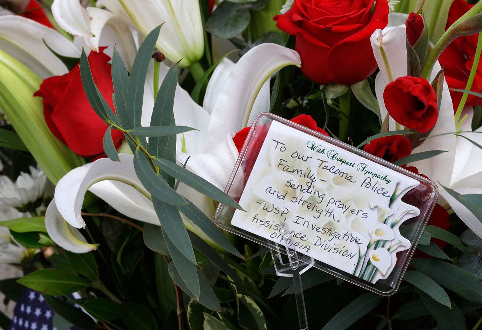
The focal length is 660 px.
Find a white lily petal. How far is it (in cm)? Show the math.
Pixel: (245, 89)
Endpoints: (204, 150), (278, 45)
Apparent size = √((278 − 204)² + (150 − 45)²) = 128 px
Physical size ≈ 7.5 cm
Distance from the camera = focal length × physical size ÷ apparent size = 660 × 7.5 ÷ 128 = 38.7 cm
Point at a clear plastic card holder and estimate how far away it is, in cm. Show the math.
Pixel: (326, 203)
Endpoints: (235, 165), (417, 242)
Apparent size = √((417 − 235)² + (242 − 165)²) = 198 px
Physical size ≈ 10.2 cm
Distance from the camera = focal length × physical size ÷ apparent size = 660 × 10.2 ÷ 198 = 34.0 cm
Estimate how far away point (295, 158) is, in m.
0.336
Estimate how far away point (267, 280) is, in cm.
40.5
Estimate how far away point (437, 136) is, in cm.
36.0
